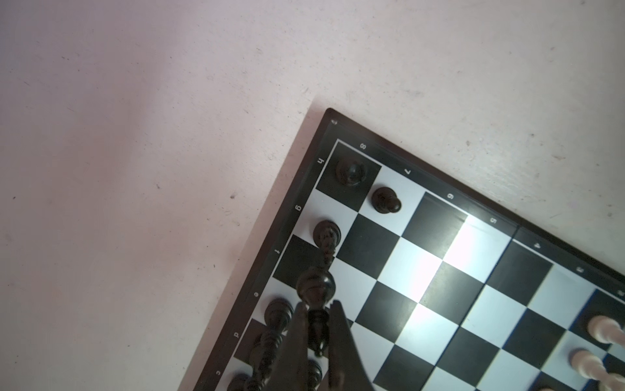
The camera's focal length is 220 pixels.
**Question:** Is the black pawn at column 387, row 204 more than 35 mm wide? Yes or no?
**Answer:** no

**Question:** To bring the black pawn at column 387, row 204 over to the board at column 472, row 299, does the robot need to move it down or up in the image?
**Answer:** down

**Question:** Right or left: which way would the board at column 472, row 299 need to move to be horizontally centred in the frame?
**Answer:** left

